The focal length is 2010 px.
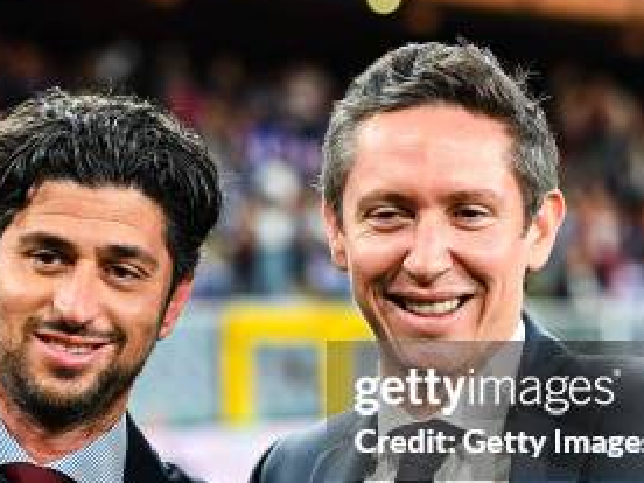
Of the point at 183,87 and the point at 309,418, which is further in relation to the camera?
the point at 183,87

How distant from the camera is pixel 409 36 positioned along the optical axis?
932 inches

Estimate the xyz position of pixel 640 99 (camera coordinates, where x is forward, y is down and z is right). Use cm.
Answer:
(2652, -185, 413)

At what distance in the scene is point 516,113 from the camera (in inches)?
123

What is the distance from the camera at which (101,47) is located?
2147cm

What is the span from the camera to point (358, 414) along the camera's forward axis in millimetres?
3319

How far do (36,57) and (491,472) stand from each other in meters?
16.6

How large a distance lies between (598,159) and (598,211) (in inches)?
101

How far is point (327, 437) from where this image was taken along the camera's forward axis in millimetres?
3376

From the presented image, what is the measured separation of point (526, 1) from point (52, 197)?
61.5 feet

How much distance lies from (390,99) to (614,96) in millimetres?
21477

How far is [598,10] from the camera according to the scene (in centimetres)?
2248

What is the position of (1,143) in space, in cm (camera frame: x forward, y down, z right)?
(318, -16, -51)

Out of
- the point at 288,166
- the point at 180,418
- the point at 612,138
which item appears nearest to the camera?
the point at 180,418

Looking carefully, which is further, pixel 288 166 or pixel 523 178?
pixel 288 166

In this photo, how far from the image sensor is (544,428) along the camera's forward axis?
10.1 feet

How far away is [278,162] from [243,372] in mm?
7217

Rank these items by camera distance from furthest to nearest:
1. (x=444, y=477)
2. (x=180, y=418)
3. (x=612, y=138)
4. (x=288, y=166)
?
(x=612, y=138) → (x=288, y=166) → (x=180, y=418) → (x=444, y=477)

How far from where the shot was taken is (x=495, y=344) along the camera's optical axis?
124 inches

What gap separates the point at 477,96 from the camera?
3.11 meters

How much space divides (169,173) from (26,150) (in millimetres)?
227

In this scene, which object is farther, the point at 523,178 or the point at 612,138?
the point at 612,138

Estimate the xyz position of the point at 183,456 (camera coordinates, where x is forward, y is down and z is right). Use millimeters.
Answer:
(10640, 1137, -734)
